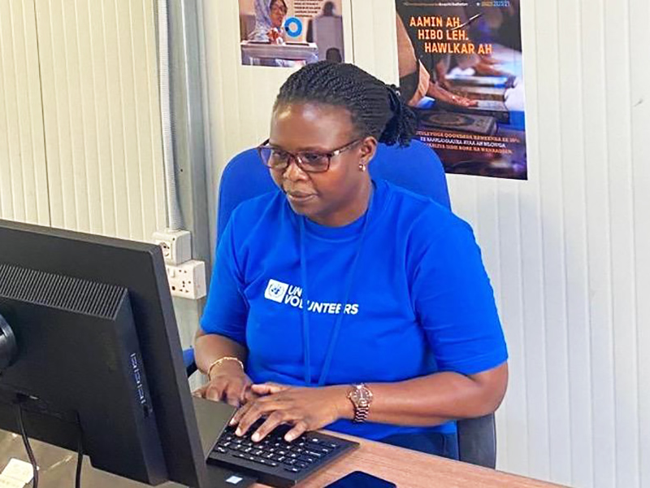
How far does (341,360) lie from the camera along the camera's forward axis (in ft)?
6.49

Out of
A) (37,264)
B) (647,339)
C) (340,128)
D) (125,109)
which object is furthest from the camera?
(125,109)

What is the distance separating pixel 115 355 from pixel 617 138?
4.25 feet

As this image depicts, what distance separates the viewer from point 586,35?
226cm

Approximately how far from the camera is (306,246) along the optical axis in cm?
202

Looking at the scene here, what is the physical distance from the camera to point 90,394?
1.33 m

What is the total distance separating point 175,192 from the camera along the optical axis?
292 cm

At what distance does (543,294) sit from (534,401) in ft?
0.78

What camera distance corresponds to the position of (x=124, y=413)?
1.31 m

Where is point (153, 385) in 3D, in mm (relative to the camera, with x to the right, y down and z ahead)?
(-185, 153, 1302)

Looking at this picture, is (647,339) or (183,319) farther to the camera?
(183,319)

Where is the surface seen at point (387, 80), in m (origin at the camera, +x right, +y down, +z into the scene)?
(0.13, -0.35, 2.55)

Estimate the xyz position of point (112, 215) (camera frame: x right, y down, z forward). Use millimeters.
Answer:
(-552, -73, 3127)

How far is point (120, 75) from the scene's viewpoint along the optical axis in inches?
118

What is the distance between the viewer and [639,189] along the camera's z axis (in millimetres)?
2249

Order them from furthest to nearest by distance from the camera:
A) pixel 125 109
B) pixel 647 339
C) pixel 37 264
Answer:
pixel 125 109 > pixel 647 339 > pixel 37 264

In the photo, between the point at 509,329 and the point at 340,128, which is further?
the point at 509,329

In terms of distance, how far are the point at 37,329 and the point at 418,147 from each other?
0.97 metres

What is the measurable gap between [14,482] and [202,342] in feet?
1.86

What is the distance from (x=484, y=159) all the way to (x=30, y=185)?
1.39 meters

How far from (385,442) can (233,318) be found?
0.39 metres

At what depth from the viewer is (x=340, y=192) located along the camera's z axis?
194 centimetres

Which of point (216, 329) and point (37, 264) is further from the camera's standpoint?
point (216, 329)
